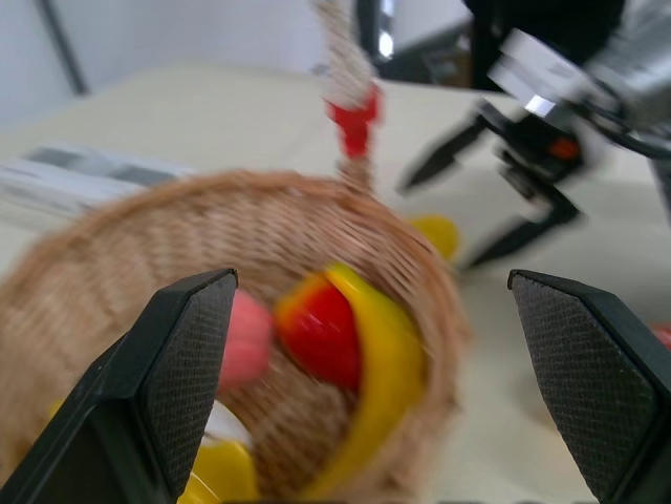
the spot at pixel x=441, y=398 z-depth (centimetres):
15.0
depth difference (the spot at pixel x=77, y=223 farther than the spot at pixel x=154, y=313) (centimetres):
14.4
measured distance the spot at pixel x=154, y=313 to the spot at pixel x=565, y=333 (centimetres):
7.6
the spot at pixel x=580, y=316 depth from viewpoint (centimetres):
7.4
